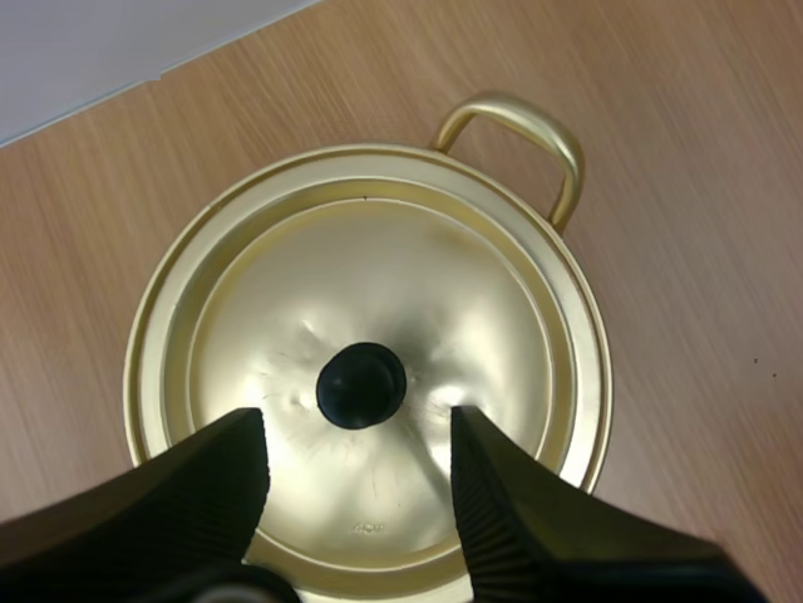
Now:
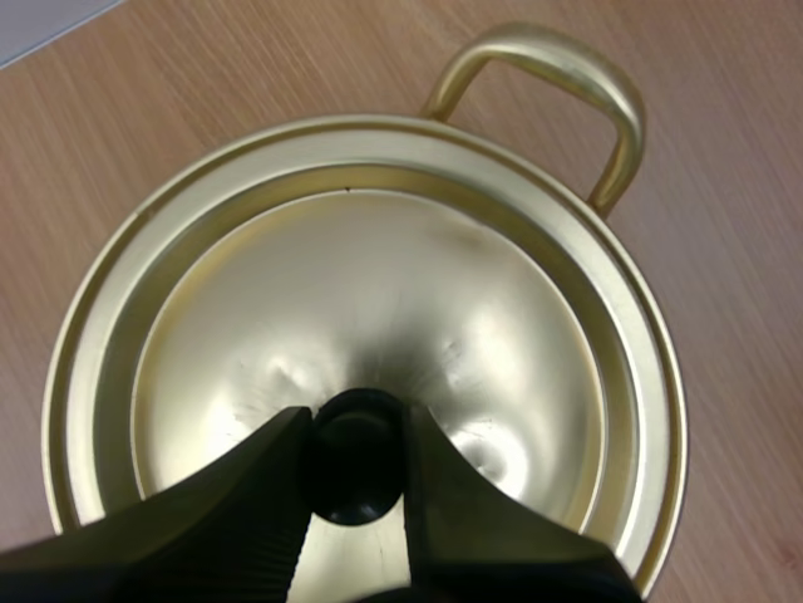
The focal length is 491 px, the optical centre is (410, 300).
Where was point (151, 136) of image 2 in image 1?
[214, 156]
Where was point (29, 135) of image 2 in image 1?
[120, 150]
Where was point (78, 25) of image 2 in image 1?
[168, 69]
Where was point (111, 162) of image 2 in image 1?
[180, 175]
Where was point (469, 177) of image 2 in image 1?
[458, 195]
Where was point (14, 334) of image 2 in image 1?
[87, 307]
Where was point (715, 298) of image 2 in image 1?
[668, 315]
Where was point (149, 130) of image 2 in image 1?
[214, 151]
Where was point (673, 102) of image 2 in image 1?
[637, 153]
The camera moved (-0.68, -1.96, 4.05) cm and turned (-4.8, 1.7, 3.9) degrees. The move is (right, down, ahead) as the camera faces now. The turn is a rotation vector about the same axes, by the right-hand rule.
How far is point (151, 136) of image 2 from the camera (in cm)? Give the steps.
In image 1: (214, 156)
Lens distortion: small
With the camera's turn undone = (214, 156) rotated by (4.8, -1.7, -3.9) degrees = (180, 123)
Disparity in x = 180 - 151 = 29 px
Pixels from centre = 180 - 410 = -230 px
Depth = (focal length * move right - pixels from centre * move ahead) / disparity = (491 * (-0.68) - (-230) * 4.05) / 29 = (-333.88 - (-931.5)) / 29 = 597.62 / 29 = 20.6 cm
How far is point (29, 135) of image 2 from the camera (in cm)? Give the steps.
In image 1: (120, 150)
Lens distortion: small
With the camera's turn undone = (120, 150) rotated by (4.8, -1.7, -3.9) degrees = (80, 122)
Disparity in x = 80 - 29 = 51 px
Pixels from centre = 80 - 410 = -330 px
Depth = (focal length * move right - pixels from centre * move ahead) / disparity = (491 * (-0.68) - (-330) * 4.05) / 51 = (-333.88 - (-1336.5)) / 51 = 1002.62 / 51 = 19.7 cm
